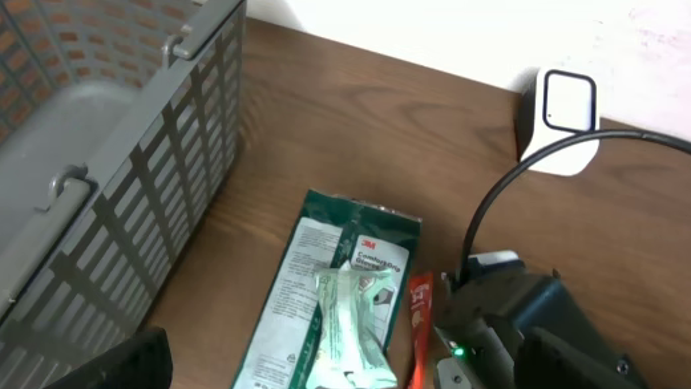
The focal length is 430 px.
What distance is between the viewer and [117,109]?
531mm

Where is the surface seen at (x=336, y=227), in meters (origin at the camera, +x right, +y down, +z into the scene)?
(-0.010, 0.038, 0.496)

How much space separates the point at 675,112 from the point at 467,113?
1.011 ft

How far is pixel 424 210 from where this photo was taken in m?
0.540

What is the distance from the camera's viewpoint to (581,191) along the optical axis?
589 mm

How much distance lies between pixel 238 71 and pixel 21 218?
0.288 metres

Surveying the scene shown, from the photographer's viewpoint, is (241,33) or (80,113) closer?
(241,33)

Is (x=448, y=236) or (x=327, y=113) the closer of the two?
(x=448, y=236)

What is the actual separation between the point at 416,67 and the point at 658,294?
0.443 metres

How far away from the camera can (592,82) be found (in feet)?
1.869

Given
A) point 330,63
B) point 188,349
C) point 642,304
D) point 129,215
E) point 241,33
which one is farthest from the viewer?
point 330,63

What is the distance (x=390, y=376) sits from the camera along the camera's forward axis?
1.297 feet

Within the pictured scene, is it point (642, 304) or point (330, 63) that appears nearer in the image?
point (642, 304)

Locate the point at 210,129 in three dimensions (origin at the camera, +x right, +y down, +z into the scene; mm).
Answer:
(-114, -55, 364)

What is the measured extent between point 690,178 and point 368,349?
1.827 feet

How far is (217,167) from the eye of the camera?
432 mm

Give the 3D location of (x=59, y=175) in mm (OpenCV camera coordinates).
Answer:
(-130, -8, 193)

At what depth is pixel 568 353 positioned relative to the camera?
79 mm

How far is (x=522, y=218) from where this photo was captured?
1.814 feet

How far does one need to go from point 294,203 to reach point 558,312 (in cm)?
36.1

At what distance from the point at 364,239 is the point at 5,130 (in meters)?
0.415

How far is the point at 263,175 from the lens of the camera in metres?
0.532

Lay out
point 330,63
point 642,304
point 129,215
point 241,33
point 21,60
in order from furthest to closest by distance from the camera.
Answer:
1. point 330,63
2. point 642,304
3. point 21,60
4. point 241,33
5. point 129,215
